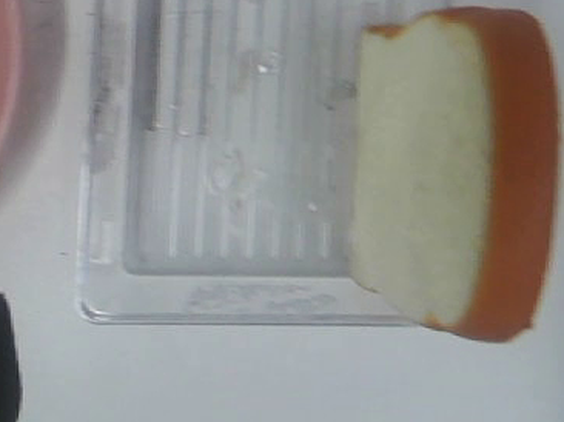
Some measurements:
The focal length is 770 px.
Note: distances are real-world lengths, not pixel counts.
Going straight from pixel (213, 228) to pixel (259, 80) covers 6.6 cm.
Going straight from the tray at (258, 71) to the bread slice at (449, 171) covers 12.4 cm.
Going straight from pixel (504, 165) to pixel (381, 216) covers 9.5 cm.
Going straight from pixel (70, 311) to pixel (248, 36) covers 13.9 cm.
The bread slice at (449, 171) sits 22.7 cm from the camera.
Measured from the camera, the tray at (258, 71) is 32.4 cm away.
